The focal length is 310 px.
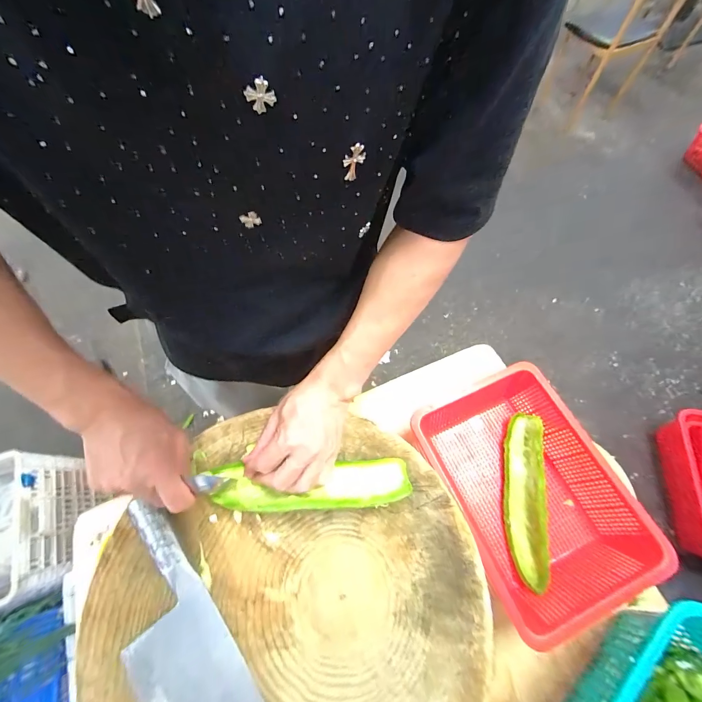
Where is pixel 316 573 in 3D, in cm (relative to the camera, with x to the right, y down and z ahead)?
(-3.8, 24.4, 34.3)

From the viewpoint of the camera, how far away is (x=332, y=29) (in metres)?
0.156

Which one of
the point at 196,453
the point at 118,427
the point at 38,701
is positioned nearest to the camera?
the point at 118,427

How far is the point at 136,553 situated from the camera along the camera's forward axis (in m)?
0.349

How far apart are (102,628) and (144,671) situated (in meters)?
0.069

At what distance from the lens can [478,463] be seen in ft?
1.691

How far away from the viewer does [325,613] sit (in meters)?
0.327

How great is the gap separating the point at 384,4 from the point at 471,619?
0.481m

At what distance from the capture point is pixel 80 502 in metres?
1.077

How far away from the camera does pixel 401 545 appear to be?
348 mm

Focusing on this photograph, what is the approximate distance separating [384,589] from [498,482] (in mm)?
263

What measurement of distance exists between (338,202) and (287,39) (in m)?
0.108

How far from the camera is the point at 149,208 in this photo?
220 millimetres

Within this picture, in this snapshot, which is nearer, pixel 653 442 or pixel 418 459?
pixel 418 459

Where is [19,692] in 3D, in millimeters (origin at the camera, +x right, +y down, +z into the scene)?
(-813, 838, 765)

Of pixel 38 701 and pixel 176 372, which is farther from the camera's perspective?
pixel 38 701

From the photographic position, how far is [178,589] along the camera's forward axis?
1.058 ft

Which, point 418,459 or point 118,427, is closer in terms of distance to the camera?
point 118,427

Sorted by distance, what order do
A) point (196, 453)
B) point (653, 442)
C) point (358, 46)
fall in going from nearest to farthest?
point (358, 46) → point (196, 453) → point (653, 442)

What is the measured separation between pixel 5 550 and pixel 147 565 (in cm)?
91.8

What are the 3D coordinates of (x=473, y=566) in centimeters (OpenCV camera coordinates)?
(13.1, 23.0, 33.4)

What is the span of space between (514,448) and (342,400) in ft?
1.072

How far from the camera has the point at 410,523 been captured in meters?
0.355
